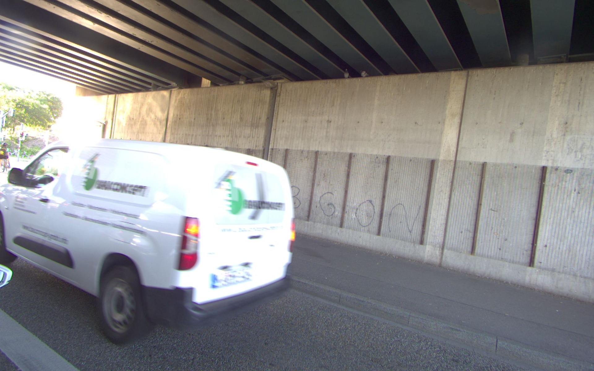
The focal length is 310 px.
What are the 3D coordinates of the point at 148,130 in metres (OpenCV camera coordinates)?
(-6.54, -2.66, 13.35)

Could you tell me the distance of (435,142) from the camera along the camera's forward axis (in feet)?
24.1

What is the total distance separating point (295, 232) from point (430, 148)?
203 inches

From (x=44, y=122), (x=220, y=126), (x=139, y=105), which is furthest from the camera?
(x=44, y=122)

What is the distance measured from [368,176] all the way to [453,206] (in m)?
2.16

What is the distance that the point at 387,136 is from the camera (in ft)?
26.1

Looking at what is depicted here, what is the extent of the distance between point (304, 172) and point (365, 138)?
79.7 inches

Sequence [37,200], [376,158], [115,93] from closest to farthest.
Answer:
[37,200], [376,158], [115,93]

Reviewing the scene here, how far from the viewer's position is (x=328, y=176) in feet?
28.6

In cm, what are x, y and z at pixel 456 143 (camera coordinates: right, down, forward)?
(370, -114, 714)

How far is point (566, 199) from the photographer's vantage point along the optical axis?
6.04m

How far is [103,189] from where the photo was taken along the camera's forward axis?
299 centimetres

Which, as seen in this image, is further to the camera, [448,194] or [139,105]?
[139,105]

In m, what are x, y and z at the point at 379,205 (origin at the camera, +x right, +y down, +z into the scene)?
(2.10, 0.30, 7.95)

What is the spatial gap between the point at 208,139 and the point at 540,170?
9844 mm

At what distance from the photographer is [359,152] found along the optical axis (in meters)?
8.27

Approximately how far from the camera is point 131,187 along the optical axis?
2.83 metres

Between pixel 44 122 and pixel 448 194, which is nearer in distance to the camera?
pixel 448 194

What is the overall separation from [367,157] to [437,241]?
8.76 ft

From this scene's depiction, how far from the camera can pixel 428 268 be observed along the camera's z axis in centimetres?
687

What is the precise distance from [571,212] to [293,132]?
686cm

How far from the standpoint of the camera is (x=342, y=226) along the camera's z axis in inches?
330

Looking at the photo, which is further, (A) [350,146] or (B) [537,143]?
(A) [350,146]
